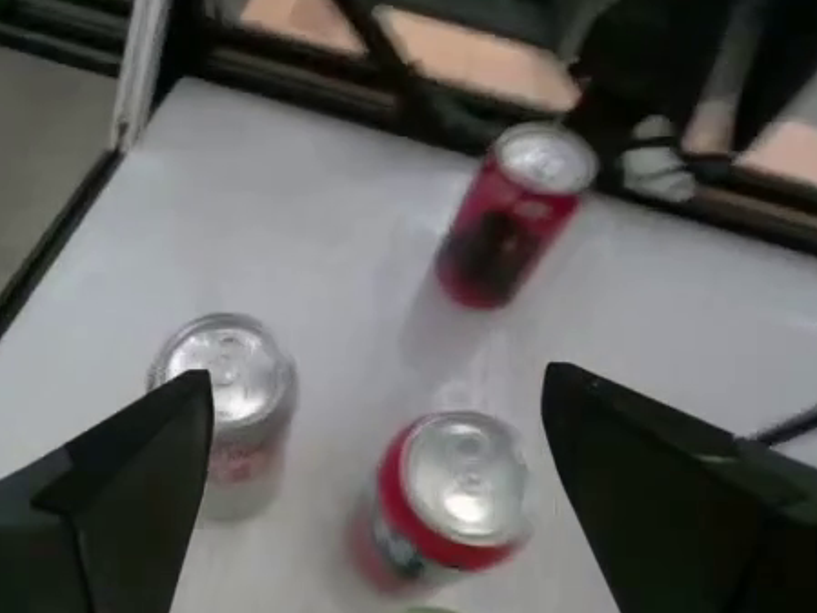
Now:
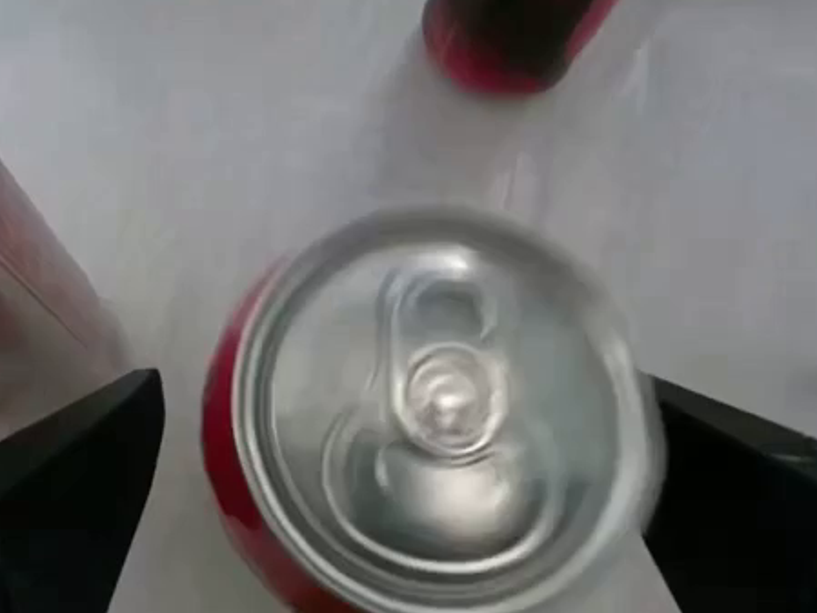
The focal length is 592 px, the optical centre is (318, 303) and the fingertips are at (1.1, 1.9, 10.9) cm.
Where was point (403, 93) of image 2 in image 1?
[424, 304]
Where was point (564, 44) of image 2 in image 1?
[512, 284]
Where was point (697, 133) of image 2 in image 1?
[594, 331]
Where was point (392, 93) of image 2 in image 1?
[417, 304]
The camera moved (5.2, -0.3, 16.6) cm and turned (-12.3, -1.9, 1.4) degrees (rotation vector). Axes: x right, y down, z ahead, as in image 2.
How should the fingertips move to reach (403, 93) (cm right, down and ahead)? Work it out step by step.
Match in image 1: (424, 304)
Lens distortion: small
With the camera's turn undone = (424, 304) rotated by (12.3, 1.9, -1.4) degrees = (446, 172)
Disparity in y = 172 - 93 = 79 px
Pixels from centre = 172 - 303 = -131 px
Depth = (focal length * move down - pixels from centre * move ahead) / disparity = (592 * (-0.3) - (-131) * 16.6) / 79 = (-177.6 - (-2174.6)) / 79 = 1997 / 79 = 25.3 cm
Right of the camera = (x - centre x) * depth / focal length = (403 - 318) * 25.3 / 592 = 3.6 cm
Down from the camera = (y - centre y) * depth / focal length = (93 - 303) * 25.3 / 592 = -9.0 cm
From the fingertips = (right, down, depth) - fingertips = (3.6, -9.0, 25.3) - (1.1, 1.9, 10.9) = (2.5, -10.9, 14.4) cm
Between the fingers? no
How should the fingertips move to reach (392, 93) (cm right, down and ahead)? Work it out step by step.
Match in image 1: (417, 304)
Lens distortion: small
With the camera's turn undone = (417, 304) rotated by (12.3, 1.9, -1.4) degrees = (438, 172)
Disparity in y = 172 - 93 = 79 px
Pixels from centre = 172 - 303 = -131 px
Depth = (focal length * move down - pixels from centre * move ahead) / disparity = (592 * (-0.3) - (-131) * 16.6) / 79 = (-177.6 - (-2174.6)) / 79 = 1997 / 79 = 25.3 cm
Right of the camera = (x - centre x) * depth / focal length = (392 - 318) * 25.3 / 592 = 3.2 cm
Down from the camera = (y - centre y) * depth / focal length = (93 - 303) * 25.3 / 592 = -9.0 cm
From the fingertips = (right, down, depth) - fingertips = (3.2, -9.0, 25.3) - (1.1, 1.9, 10.9) = (2.1, -10.9, 14.4) cm
Between the fingers? no
